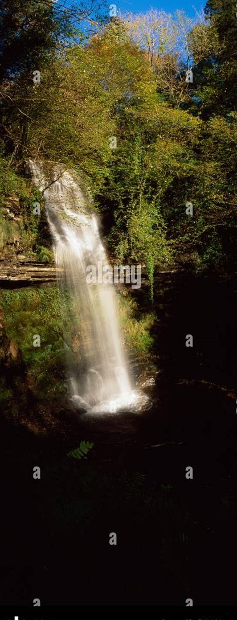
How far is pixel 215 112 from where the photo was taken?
16.1 metres

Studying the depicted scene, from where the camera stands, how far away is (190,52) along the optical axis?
2041 centimetres

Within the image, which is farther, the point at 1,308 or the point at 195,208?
the point at 195,208

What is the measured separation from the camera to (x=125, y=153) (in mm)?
12503

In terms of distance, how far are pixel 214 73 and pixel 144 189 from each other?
26.9 ft

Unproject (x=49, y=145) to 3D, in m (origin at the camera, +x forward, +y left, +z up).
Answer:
(10.39, 2.22, 5.31)

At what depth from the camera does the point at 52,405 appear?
360 inches

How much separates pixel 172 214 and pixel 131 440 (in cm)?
895

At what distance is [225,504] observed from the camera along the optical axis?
10.4 ft

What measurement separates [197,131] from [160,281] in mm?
6952

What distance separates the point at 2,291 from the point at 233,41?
17.9 metres

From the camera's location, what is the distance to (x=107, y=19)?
8.85 meters

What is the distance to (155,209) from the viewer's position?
1256 cm

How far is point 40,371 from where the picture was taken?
10.0 meters

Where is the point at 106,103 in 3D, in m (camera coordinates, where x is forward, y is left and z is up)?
(12.33, 0.47, 7.94)

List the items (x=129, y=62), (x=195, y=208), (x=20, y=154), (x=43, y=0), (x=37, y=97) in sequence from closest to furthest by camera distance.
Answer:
(x=43, y=0) → (x=37, y=97) → (x=20, y=154) → (x=195, y=208) → (x=129, y=62)

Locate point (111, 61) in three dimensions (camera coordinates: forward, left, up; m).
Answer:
(14.35, 0.30, 11.14)

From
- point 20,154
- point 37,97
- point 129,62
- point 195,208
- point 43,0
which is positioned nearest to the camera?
point 43,0

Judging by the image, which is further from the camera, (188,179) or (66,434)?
(188,179)

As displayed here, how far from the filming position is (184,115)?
49.0ft

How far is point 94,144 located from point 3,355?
7.58 m

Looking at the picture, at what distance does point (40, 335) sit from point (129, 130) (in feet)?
30.9

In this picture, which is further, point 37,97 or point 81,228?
point 81,228
